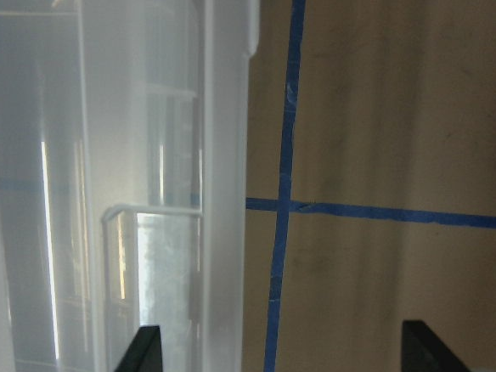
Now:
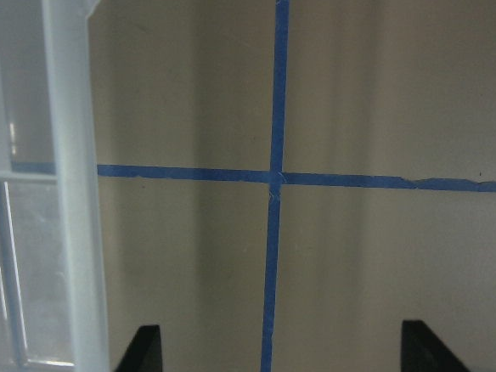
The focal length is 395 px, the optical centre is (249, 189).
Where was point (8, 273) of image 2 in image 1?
[273, 315]
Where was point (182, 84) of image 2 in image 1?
out of view
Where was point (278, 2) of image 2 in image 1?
out of view
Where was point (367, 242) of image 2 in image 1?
out of view
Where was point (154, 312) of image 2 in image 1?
hidden
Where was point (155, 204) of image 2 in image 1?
[446, 251]
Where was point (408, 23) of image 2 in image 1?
out of view
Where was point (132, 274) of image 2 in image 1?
hidden
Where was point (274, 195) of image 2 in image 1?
out of view
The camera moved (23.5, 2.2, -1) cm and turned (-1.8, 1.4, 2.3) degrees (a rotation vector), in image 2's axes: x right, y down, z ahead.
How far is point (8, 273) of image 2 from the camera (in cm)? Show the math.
In image 1: (273, 315)
Lens distortion: small
Corrected for the turn = (273, 315) rotated by (1.8, -1.4, -2.3) degrees = (268, 300)
Parallax in x = 268 - 8 = 260 px
Pixels from centre = 268 - 249 = 19 px
Depth = (focal length * move right - pixels from centre * move ahead) / parallax = (395 * 23.5 - 19 * (-1)) / 260 = (9282.5 - (-19)) / 260 = 9301.5 / 260 = 35.8 cm
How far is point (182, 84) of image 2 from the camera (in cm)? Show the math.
In image 1: out of view, so can't triangulate
Estimated depth: about 31.5 cm
